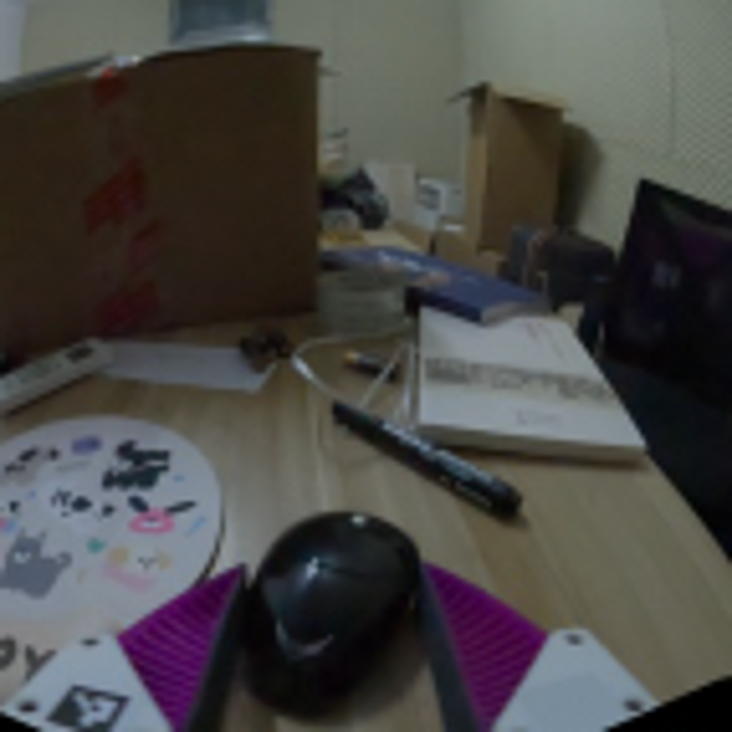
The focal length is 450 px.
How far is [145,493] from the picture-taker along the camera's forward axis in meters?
0.240

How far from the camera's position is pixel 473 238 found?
7.038 ft

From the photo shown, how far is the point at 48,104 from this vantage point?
316 millimetres

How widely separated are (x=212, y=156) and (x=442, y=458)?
1.216ft

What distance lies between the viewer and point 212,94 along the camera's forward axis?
37.8 cm

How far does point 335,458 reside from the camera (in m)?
0.288

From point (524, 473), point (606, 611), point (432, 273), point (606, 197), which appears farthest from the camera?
point (606, 197)

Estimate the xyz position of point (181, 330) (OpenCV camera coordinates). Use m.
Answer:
(-0.210, -0.044, 0.483)

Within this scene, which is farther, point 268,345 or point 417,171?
point 417,171

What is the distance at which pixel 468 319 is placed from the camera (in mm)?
472

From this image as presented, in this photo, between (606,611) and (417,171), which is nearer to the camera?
(606,611)

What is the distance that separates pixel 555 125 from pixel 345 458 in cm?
208.5

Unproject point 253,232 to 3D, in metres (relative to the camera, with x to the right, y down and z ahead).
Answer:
(-0.119, -0.147, 0.462)

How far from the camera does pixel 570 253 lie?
5.093ft

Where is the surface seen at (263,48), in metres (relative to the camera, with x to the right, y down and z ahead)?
(-0.095, -0.334, 0.369)

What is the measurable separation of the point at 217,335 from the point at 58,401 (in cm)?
18.6

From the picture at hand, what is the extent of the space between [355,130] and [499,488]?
3732mm

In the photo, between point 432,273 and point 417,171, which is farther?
point 417,171

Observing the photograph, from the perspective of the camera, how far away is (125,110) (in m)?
0.354

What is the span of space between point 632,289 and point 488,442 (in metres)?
1.084

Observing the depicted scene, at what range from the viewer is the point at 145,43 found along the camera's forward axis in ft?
9.010

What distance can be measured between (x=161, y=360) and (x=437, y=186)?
3.233m

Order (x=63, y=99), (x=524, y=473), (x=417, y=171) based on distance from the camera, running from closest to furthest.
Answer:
(x=524, y=473) < (x=63, y=99) < (x=417, y=171)
